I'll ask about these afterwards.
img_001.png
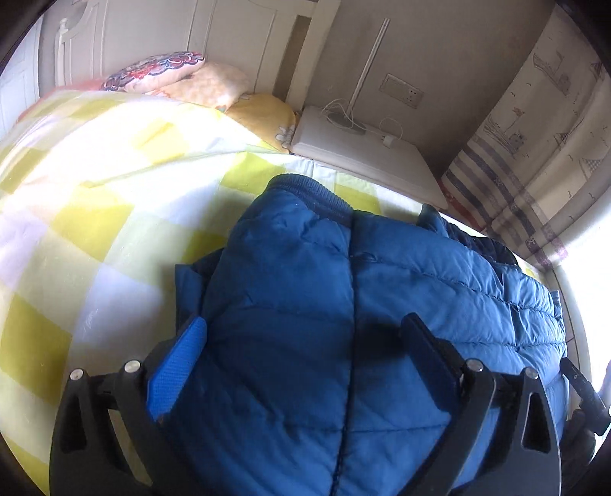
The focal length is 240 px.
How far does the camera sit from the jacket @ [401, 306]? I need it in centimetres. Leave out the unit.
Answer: 12.5
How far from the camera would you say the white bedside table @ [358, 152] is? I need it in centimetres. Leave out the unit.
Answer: 65.2
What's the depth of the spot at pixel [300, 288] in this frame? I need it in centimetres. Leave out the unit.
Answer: 11.4
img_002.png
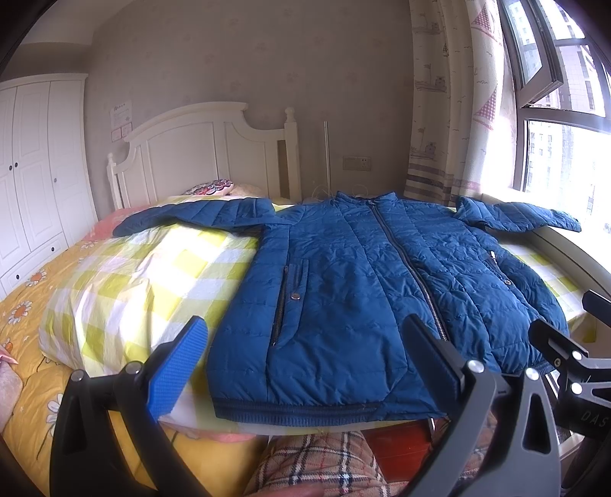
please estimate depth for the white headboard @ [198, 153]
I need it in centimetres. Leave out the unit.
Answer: 130.7
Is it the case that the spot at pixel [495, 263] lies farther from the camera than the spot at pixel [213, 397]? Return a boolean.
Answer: true
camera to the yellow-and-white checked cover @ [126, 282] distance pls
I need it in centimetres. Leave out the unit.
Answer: 34.8
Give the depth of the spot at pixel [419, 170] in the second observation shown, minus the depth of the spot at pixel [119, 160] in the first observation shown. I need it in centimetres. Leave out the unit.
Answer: 90.3
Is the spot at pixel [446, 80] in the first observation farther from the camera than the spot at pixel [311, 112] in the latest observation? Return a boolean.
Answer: false
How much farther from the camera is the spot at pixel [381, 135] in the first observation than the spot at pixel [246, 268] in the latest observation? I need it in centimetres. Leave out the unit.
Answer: 37.9
